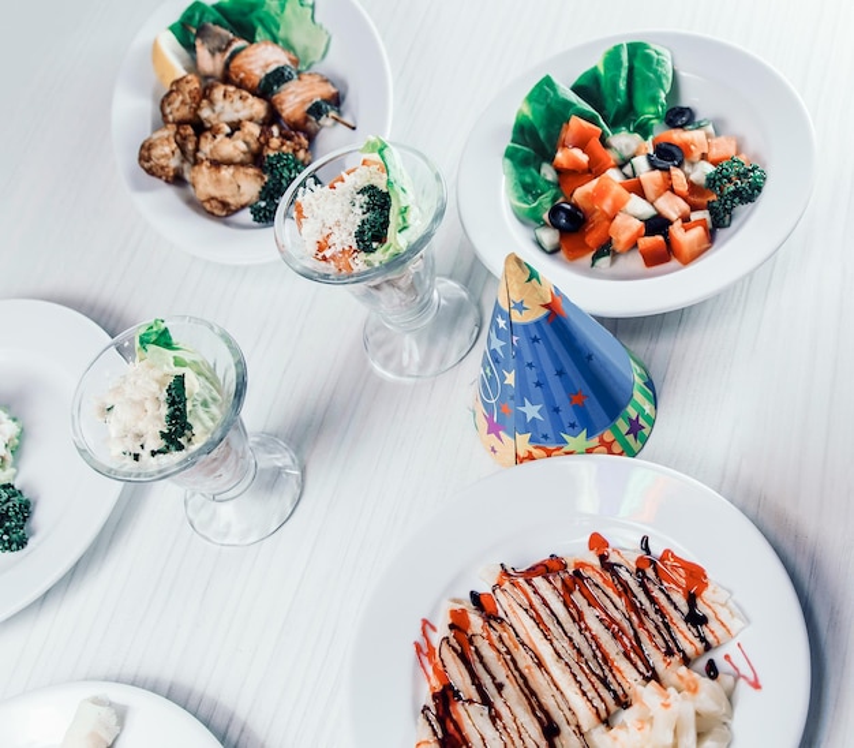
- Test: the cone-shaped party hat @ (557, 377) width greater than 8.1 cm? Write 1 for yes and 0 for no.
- 1
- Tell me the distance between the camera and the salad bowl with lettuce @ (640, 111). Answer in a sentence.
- From the lens, the salad bowl with lettuce @ (640, 111) is about 95.5 cm away.
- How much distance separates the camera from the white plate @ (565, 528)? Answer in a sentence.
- The white plate @ (565, 528) appears at a camera distance of 83.6 cm.
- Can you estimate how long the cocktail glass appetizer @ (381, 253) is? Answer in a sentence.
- Taking its longest dimension, the cocktail glass appetizer @ (381, 253) measures about 14.9 cm.
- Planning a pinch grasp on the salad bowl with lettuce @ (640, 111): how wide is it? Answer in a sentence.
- The span of the salad bowl with lettuce @ (640, 111) from edge to edge is 23.4 cm.
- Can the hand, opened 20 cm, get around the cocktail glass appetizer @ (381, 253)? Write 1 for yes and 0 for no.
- 1
